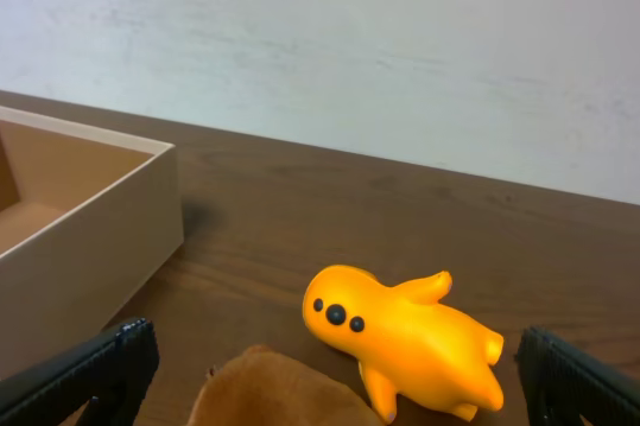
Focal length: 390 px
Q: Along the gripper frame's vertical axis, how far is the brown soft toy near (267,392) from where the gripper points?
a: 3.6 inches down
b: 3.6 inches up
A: a
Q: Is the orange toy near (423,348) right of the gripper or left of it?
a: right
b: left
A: a
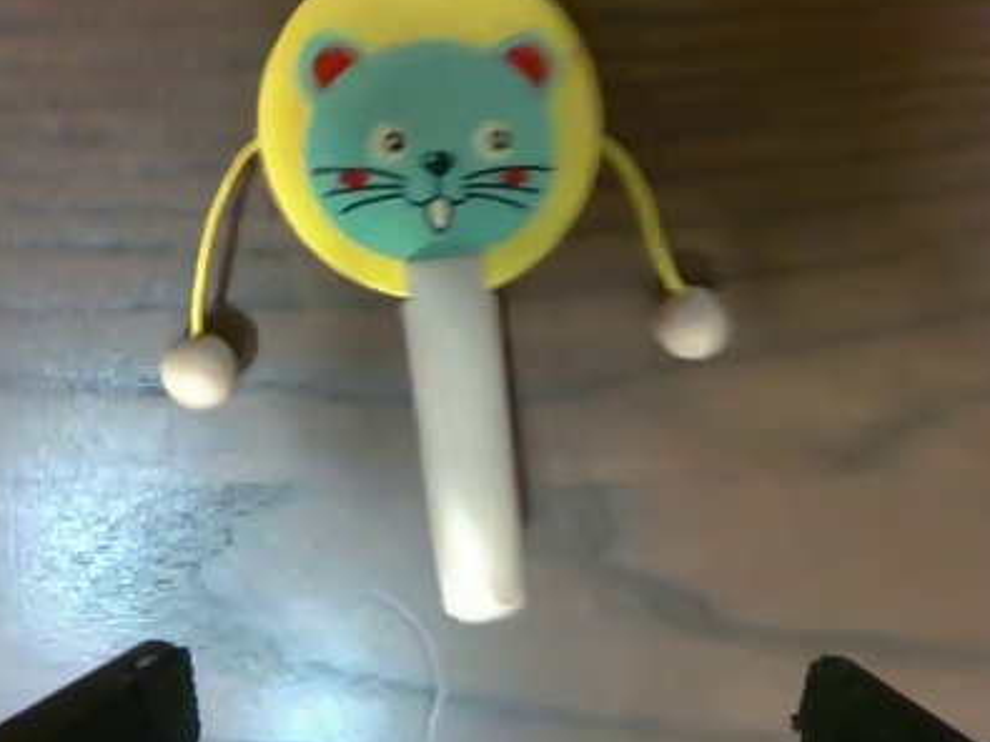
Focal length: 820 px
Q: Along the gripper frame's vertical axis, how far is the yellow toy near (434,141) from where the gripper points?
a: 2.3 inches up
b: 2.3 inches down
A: a
